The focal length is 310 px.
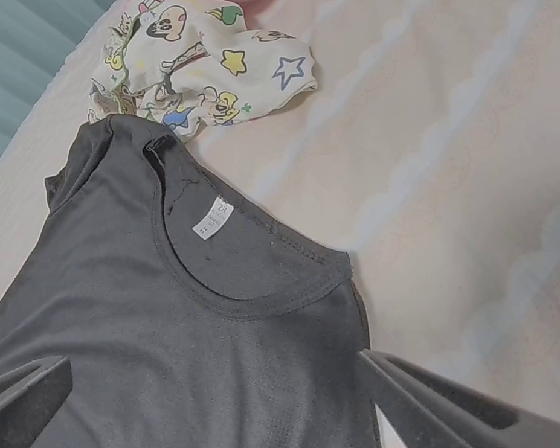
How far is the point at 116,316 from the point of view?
225 millimetres

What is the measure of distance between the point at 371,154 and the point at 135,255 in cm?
19.5

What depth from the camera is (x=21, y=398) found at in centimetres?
5.5

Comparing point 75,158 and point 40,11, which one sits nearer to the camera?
point 75,158

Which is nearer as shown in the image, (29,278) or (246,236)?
(246,236)

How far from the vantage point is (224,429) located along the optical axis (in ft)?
0.499

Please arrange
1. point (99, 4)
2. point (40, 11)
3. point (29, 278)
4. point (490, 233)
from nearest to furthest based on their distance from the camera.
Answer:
point (490, 233) < point (29, 278) < point (40, 11) < point (99, 4)

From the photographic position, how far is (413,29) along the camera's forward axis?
0.197 meters

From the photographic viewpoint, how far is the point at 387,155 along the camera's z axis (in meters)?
0.176

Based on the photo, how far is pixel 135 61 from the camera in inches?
10.09

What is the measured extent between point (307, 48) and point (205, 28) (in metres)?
0.085

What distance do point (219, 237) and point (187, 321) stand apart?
0.060 metres

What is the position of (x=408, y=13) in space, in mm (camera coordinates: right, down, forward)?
(103, -152, 203)

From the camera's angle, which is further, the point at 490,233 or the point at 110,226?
the point at 110,226

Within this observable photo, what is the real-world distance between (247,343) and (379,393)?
0.324 ft

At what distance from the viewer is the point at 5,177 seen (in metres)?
0.713

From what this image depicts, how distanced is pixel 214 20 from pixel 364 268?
227 mm

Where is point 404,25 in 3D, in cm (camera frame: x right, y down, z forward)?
(9.6, -13.9, 20.1)

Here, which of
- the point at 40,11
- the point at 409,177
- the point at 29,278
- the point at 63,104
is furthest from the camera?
the point at 40,11

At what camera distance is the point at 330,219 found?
179mm

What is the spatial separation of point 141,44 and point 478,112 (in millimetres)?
277

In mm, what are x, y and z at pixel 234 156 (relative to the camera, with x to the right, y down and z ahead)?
(-34, -52, 236)

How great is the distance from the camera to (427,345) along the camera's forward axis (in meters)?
0.133
